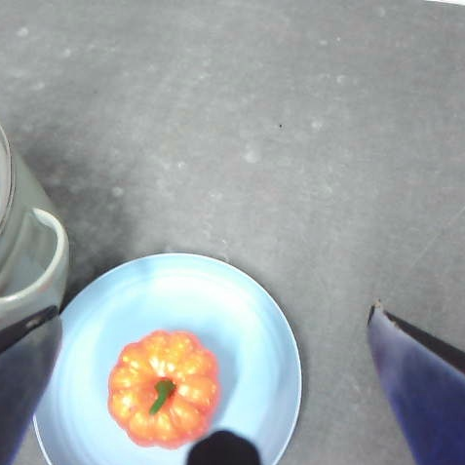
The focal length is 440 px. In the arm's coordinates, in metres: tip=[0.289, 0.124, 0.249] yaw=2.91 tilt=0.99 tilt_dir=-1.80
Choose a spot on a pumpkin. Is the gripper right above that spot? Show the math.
Pumpkin: pixel (164, 385)
Going straight down, the gripper lands at: (209, 451)
Offset right in the image ≈ -0.031 m
Offset up in the image ≈ 0.030 m
Image right, in the arm's axes = (cos(yaw), sin(yaw)) = (cos(2.91), sin(2.91)) = (-0.973, 0.230)
Image up, in the arm's axes = (-sin(yaw), cos(yaw)) = (-0.230, -0.973)
Move = offset right × image right + offset up × image up = -0.031 × (-0.973, 0.230) + 0.030 × (-0.230, -0.973) = (0.023, -0.036) m
New position = tip + move = (0.289, 0.124) + (0.023, -0.036) = (0.312, 0.088) m
Distance to move = √(0.023² + (-0.036)²) = 0.043 m
Lined up (within 0.02 m)? 0.043 ≥ 0.02, so no
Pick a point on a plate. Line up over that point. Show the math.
Plate: pixel (189, 292)
Going straight down, the gripper lands at: (209, 451)
Offset right in the image ≈ -0.020 m
Offset up in the image ≈ 0.124 m
Image right, in the arm's axes = (cos(yaw), sin(yaw)) = (cos(2.91), sin(2.91)) = (-0.973, 0.230)
Image up, in the arm's axes = (-sin(yaw), cos(yaw)) = (-0.230, -0.973)
Move = offset right × image right + offset up × image up = -0.020 × (-0.973, 0.230) + 0.124 × (-0.230, -0.973) = (-0.009, -0.125) m
New position = tip + move = (0.289, 0.124) + (-0.009, -0.125) = (0.280, -0.001) m
Distance to move = √((-0.009)² + (-0.125)²) = 0.125 m
Lined up before the move (within 0.02 m)? 0.125 ≥ 0.02, so no
